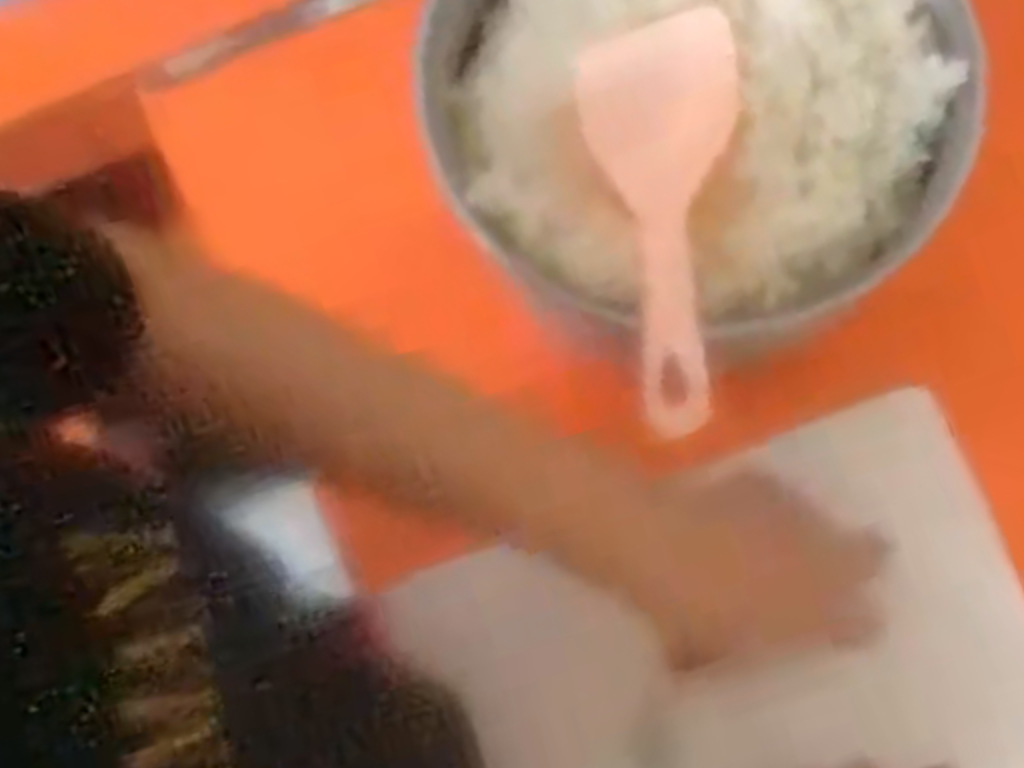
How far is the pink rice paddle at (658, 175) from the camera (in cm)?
49.8
